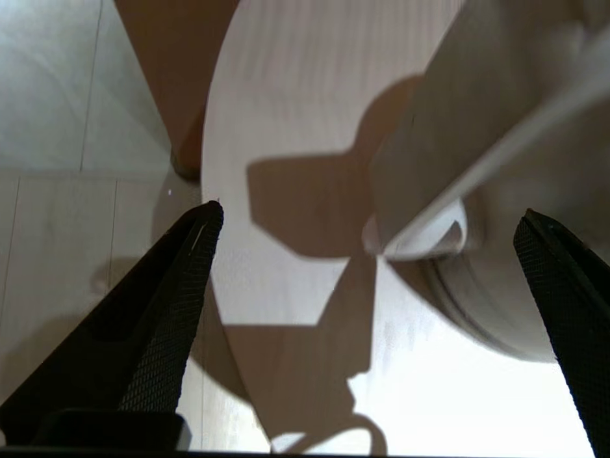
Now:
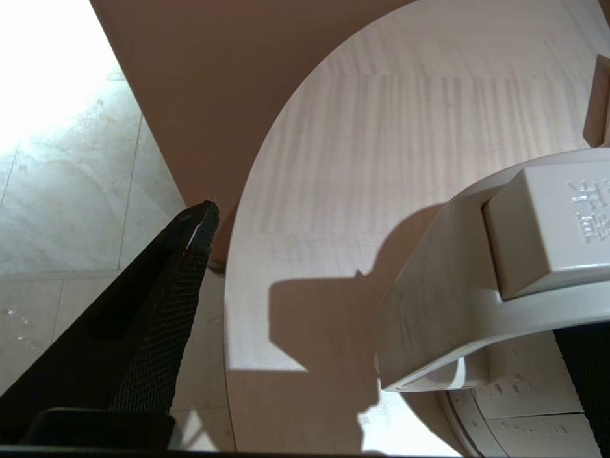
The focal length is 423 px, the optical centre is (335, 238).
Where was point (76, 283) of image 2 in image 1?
[35, 183]
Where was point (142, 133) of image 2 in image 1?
[103, 22]
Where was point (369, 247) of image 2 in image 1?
[360, 107]
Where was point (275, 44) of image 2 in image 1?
out of view
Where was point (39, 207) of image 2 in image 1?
out of view
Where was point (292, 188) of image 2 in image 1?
[279, 38]
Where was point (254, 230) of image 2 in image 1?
[237, 78]
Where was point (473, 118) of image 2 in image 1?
out of view
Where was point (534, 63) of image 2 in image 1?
out of view
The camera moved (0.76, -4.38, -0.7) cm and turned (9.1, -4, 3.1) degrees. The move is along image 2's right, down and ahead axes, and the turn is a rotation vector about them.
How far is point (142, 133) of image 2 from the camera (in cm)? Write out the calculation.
In image 1: (103, 22)
Lens distortion: small
Without the rotation = (103, 22) rotated by (-9.1, 4, -3.1) degrees = (144, 117)
Shift in y = 117 − 133 = -16 px
Pixels from centre = 117 − 238 = -121 px
Depth = (focal length × move down − pixels from centre × move ahead) / shift = (423 × (-4.38) − (-121) × (-0.7)) / (-16) = (-1852.74 − 84.7) / (-16) = -1937.44 / (-16) = 121.1 cm
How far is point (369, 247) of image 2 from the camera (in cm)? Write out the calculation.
In image 1: (360, 107)
Lens distortion: small
Without the rotation = (360, 107) rotated by (-9.1, 4, -3.1) degrees = (383, 175)
Shift in y = 175 − 247 = -72 px
Pixels from centre = 175 − 238 = -63 px
Depth = (focal length × move down − pixels from centre × move ahead) / shift = (423 × (-4.38) − (-63) × (-0.7)) / (-72) = (-1852.74 − 44.1) / (-72) = -1896.84 / (-72) = 26.3 cm
